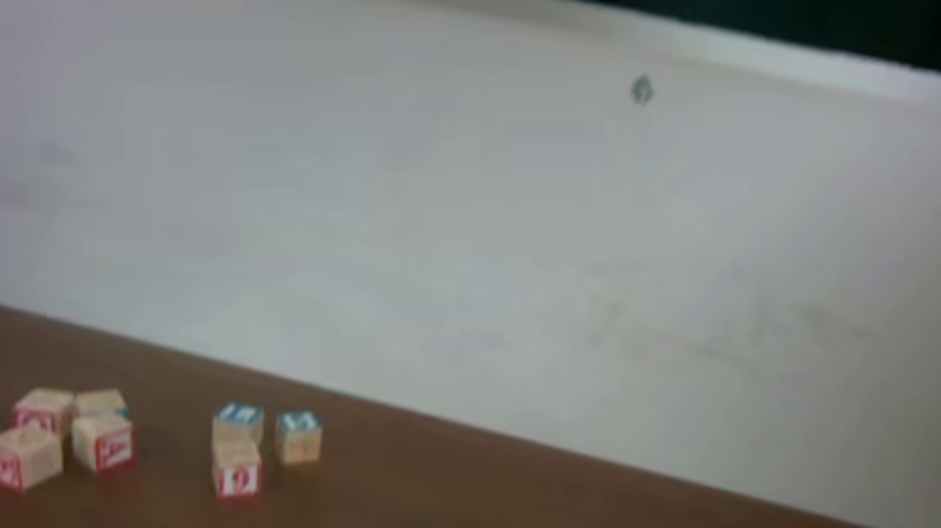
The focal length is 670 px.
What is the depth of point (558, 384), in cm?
63.9
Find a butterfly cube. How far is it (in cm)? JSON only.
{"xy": [43, 410], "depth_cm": 48.9}
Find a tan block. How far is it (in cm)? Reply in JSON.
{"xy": [25, 453], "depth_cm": 44.1}
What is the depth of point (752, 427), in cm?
62.5
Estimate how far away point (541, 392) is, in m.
0.645
